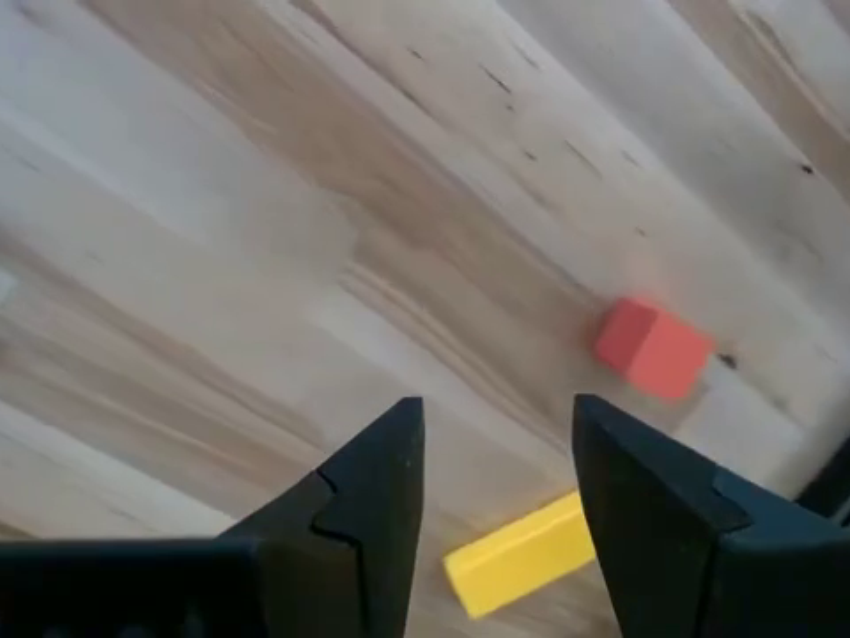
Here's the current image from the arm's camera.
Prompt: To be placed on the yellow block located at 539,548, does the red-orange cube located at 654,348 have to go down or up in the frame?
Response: Down

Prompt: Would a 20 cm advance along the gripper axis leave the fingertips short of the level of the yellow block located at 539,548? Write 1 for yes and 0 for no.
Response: 0

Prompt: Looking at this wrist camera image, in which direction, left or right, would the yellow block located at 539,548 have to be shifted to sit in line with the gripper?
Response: Left

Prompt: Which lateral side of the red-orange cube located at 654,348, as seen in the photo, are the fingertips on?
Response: Left

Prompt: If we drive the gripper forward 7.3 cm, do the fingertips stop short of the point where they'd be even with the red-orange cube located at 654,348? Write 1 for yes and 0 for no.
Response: 1

